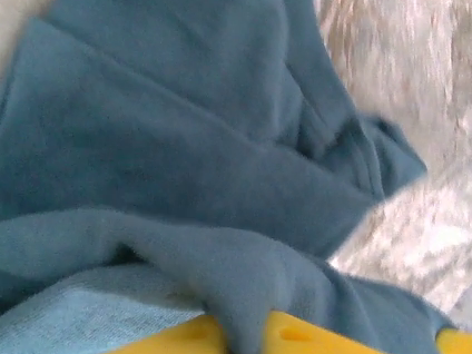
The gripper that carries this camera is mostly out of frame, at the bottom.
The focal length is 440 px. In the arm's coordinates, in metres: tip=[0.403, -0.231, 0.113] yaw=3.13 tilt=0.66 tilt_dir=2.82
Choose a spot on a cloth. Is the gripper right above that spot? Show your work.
Cloth: pixel (128, 192)
Spot straight below the gripper: (90, 154)
Error right in the image ≈ 0.009 m
Error up in the image ≈ -0.020 m
Image right, in the arm's axes = (cos(yaw), sin(yaw)) = (cos(3.13), sin(3.13)) = (-1.000, 0.012)
Image up, in the arm's axes = (-sin(yaw), cos(yaw)) = (-0.012, -1.000)
Move = error right × image right + error up × image up = 0.009 × (-1.000, 0.012) + (-0.020) × (-0.012, -1.000) = (-0.009, 0.020) m
New position = tip + move = (0.403, -0.231) + (-0.009, 0.020) = (0.394, -0.211) m
Distance to move = √((-0.009)² + 0.020²) = 0.022 m
Lined up (within 0.02 m)? 0.022 ≥ 0.02, so no
